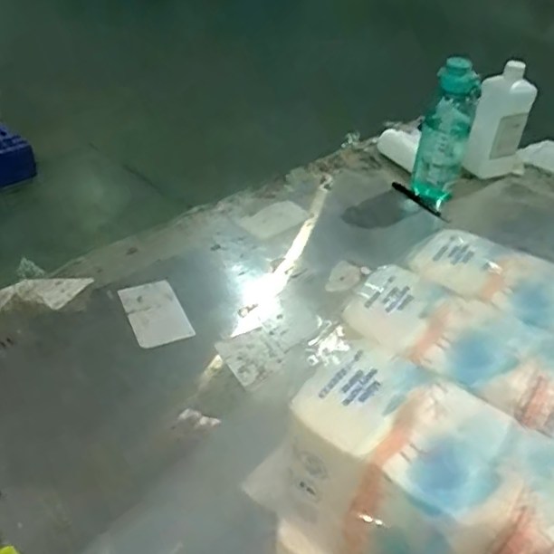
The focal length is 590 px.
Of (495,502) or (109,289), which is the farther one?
(109,289)

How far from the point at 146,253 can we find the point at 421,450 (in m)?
0.659

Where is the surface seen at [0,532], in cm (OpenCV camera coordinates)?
(-26.1, 24.1, 56.0)

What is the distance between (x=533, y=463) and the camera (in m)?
0.348

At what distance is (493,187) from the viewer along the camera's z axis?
119.0 cm

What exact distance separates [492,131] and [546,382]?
84.2 cm

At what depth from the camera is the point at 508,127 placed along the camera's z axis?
113.3 cm

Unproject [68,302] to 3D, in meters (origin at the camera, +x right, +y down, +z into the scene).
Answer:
(-0.293, 0.036, 0.832)

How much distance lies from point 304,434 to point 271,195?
29.78 inches

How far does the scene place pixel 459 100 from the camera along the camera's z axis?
41.13 inches

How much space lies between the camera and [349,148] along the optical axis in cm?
127.0

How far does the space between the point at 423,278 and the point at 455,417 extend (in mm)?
148

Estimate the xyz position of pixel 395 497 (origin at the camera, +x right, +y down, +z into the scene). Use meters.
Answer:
(0.068, 0.127, 0.343)

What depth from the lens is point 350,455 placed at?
1.165 feet

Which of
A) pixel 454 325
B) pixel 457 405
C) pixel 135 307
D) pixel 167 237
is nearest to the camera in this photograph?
pixel 457 405

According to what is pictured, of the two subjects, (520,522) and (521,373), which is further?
(521,373)

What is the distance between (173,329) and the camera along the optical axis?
79.0 centimetres

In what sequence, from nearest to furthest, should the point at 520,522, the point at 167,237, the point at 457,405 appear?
the point at 520,522, the point at 457,405, the point at 167,237

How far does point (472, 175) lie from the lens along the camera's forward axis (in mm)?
1194

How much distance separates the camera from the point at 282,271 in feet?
3.062

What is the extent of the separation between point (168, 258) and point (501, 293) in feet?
1.877

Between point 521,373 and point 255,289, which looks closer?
point 521,373

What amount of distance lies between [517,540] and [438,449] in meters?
0.063
